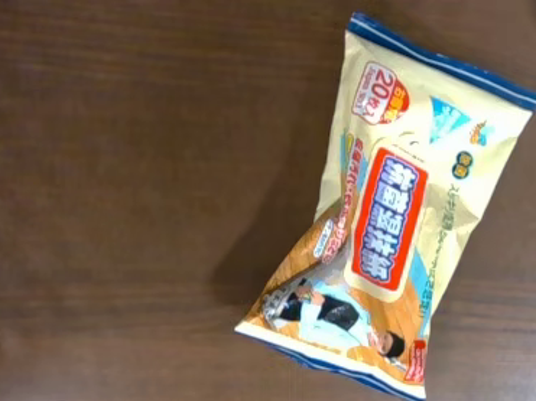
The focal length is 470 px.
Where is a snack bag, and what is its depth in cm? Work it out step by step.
Pixel: (431, 117)
Edges: (325, 368), (446, 57)
Apparent span = √((446 − 325)² + (368 − 57)²) = 334 px
Actual span ≈ 21.8 cm
Depth = focal length × actual span ÷ apparent span = 470 × 21.8 ÷ 334 = 30.7 cm
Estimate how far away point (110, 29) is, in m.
0.305
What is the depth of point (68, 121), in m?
0.309
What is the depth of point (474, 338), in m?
0.347
